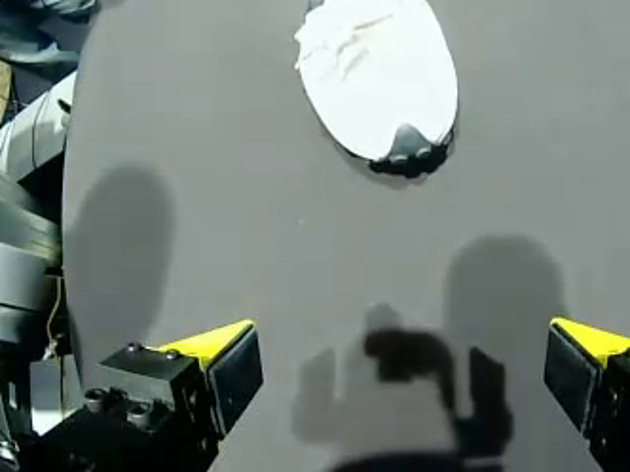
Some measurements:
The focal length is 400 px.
The depth at the shoe at column 367, row 31 is 225 mm.
In camera coordinates, point column 589, row 471 has a depth of 186 mm.
Along the viewing axis, point column 95, row 131 lies beyond point column 475, row 345 by 145 mm.
Subtracting the depth of point column 346, row 452 from that of point column 302, row 237 gives 41 mm.
The distance between the lens and point column 462, row 325 is 236 mm.
Point column 418, row 347 lies at roughly 241 mm from the camera.
Point column 418, row 347 lies at a distance from the shoe at column 367, row 31 of about 201 mm.
